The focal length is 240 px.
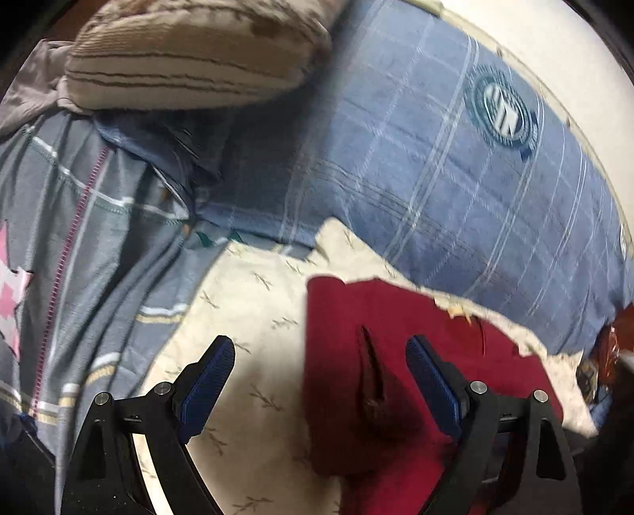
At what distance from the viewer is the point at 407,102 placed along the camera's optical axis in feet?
0.796

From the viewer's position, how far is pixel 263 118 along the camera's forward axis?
0.840ft

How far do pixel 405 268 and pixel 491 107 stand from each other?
0.284m

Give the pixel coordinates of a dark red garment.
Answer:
(396,357)

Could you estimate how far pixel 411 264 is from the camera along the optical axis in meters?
0.310

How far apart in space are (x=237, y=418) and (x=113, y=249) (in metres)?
0.181

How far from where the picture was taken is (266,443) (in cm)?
12.3

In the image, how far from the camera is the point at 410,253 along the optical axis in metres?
0.302

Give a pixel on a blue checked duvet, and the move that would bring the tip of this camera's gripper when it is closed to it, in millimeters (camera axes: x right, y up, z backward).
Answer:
[456, 178], offset (179, 154, -138)

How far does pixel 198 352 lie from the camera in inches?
6.27

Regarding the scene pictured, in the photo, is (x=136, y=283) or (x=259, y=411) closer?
(x=259, y=411)

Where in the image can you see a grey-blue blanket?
(79, 238)

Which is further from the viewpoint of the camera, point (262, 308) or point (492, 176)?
point (492, 176)

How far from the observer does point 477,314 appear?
31.9 centimetres

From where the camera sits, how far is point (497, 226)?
11.15 inches

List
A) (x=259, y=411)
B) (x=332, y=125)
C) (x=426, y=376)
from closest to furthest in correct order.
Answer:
(x=426, y=376)
(x=259, y=411)
(x=332, y=125)

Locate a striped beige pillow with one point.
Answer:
[190,60]

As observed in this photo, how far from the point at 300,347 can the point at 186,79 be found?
0.790 feet

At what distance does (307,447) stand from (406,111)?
35.7 centimetres

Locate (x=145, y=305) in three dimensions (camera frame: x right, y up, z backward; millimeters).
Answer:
(-152, -32, -172)

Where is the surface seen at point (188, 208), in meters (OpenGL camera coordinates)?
(-0.163, 0.075, -0.263)
